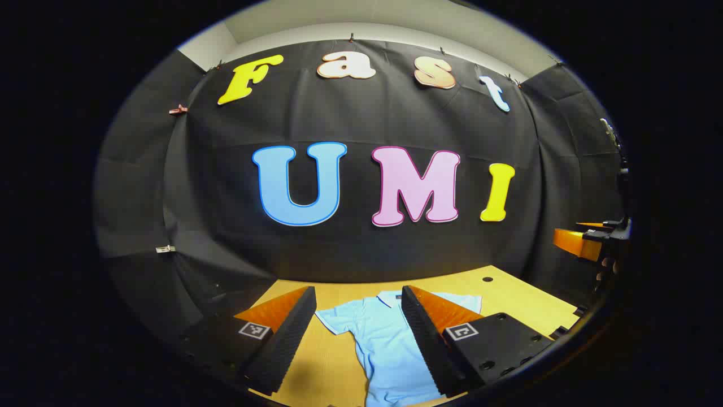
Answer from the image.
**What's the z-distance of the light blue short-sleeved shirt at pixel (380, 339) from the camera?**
350 mm

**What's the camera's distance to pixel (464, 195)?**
650 mm

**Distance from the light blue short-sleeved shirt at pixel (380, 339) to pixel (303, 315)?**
409 mm

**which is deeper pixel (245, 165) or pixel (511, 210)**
pixel (511, 210)

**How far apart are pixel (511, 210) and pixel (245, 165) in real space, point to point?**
1202 mm

